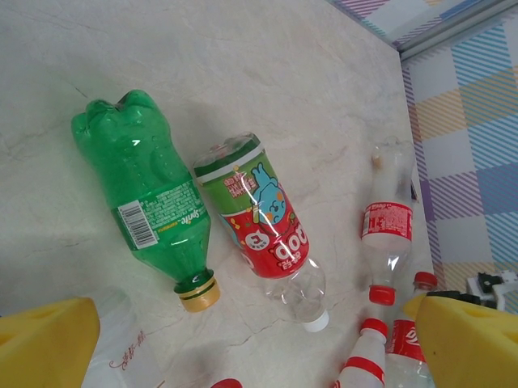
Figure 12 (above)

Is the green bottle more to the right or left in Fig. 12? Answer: left
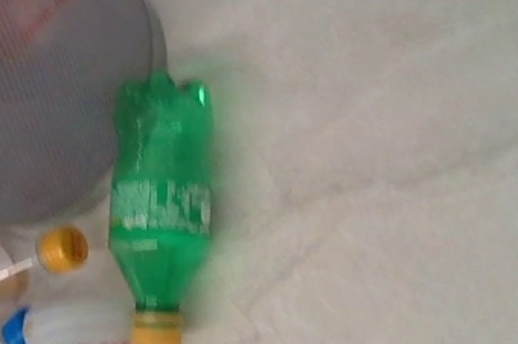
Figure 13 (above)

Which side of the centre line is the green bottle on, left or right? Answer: left
